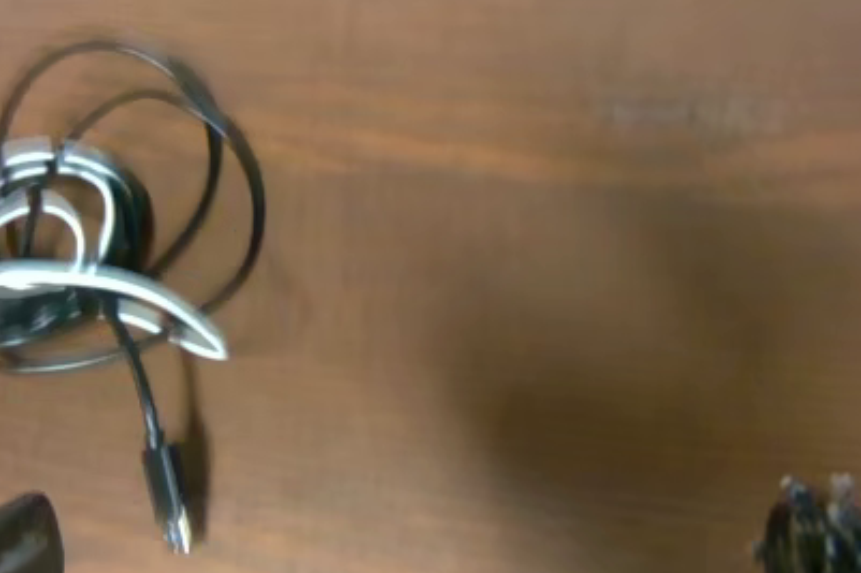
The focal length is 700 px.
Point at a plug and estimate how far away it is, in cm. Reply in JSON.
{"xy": [162, 460], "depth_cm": 25.6}
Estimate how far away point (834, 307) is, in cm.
27.4
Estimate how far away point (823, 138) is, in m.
0.31
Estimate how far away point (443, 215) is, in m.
0.30
